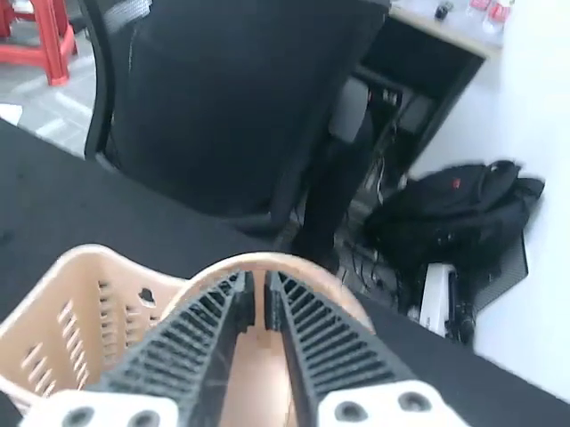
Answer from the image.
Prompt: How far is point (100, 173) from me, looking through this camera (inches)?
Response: Depth: 16.8 inches.

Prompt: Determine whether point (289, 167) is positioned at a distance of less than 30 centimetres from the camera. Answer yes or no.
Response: no

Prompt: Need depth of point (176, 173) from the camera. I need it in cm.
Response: Maybe 63.1 centimetres.

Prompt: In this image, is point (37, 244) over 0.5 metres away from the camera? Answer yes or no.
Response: no

